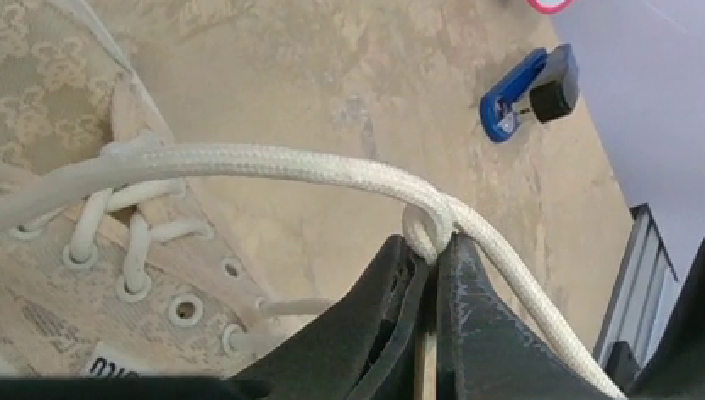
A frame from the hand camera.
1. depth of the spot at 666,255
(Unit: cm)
That's 77.7cm.
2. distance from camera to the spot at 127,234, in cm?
The depth is 21.7cm.
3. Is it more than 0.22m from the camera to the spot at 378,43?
Yes.
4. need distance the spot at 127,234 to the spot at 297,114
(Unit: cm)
Looks like 16.5cm.
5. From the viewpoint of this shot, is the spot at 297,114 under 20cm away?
No.
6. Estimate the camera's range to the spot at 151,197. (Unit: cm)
It's roughly 22.6cm from the lens.
